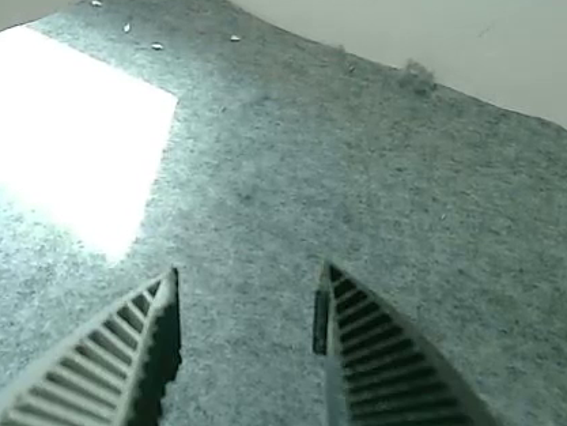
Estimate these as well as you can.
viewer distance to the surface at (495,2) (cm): 43
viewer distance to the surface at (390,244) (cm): 33
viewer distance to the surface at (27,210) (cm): 31
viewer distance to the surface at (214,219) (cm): 33
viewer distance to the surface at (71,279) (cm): 28
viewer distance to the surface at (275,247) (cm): 32
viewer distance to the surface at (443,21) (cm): 46
